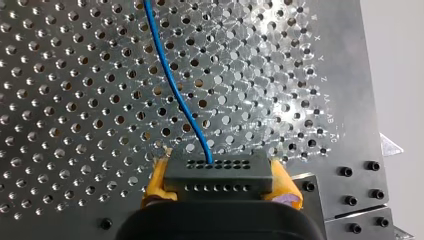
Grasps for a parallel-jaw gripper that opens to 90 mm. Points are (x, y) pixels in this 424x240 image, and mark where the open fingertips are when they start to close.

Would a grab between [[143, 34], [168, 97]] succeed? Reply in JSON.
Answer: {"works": false, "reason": "finger_hits_object"}

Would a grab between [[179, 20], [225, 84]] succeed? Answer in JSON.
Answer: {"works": false, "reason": "misses"}

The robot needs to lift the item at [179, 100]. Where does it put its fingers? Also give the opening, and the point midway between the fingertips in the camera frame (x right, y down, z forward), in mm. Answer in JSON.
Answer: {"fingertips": [[164, 115], [202, 95]], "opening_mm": 25, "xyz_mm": [-18, -14, 182]}

